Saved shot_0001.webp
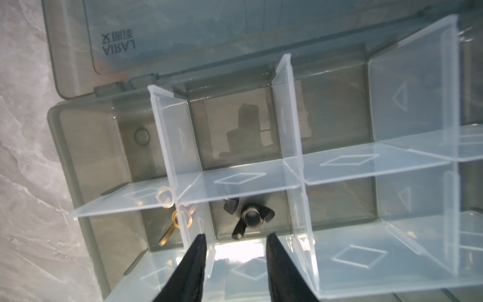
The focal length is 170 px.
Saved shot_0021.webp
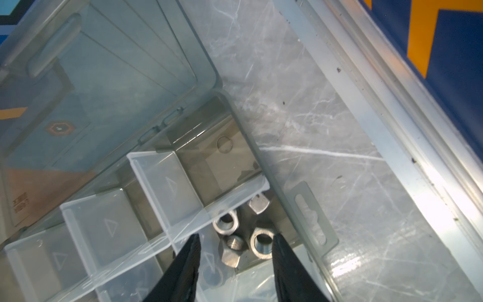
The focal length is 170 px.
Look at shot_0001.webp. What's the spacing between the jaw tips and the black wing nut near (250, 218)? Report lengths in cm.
approx 5.6 cm
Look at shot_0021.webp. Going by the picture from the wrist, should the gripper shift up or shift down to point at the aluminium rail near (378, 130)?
Go up to aim at the aluminium rail near (378, 130).
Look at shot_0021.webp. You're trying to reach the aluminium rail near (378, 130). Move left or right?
For the aluminium rail near (378, 130), it's right.
